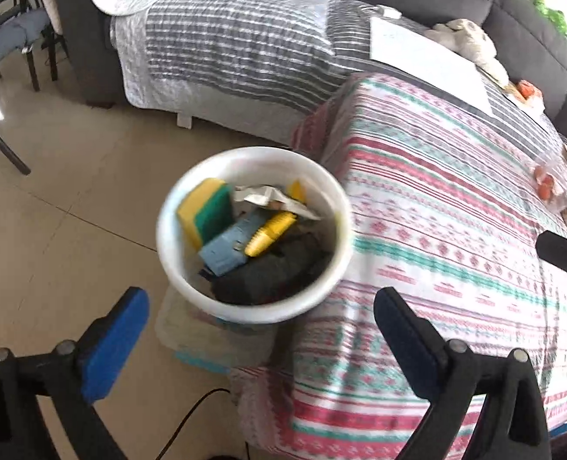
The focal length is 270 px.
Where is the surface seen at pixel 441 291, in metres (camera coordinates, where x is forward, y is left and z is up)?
(0.235, -0.162, -0.065)

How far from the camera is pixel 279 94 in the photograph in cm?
52.3

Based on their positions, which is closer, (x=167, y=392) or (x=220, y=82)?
(x=167, y=392)

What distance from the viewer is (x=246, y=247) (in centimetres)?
24.6

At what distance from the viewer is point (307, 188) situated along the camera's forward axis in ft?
0.93

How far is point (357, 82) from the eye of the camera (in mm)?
396

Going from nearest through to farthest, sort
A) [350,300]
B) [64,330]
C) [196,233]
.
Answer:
[350,300] → [196,233] → [64,330]

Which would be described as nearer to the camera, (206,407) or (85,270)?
(206,407)

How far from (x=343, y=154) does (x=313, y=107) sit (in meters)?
0.24

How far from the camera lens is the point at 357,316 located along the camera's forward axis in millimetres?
213

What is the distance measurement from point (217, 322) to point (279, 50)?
49.6cm

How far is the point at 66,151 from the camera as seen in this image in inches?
23.31

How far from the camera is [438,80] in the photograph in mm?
400

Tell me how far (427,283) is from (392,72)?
1.254 ft

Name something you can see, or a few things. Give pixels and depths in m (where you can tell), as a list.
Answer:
- cable (181,426)
- yellow-green sponge (207,209): 0.264 m
- striped cover (237,41): 0.432 m
- white trash bin (318,285): 0.216 m
- clear container (555,180)
- blue box (226,248): 0.249 m

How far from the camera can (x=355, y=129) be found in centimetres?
33.6

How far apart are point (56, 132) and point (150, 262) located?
629 mm

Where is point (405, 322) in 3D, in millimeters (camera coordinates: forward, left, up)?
(85, -44, -33)
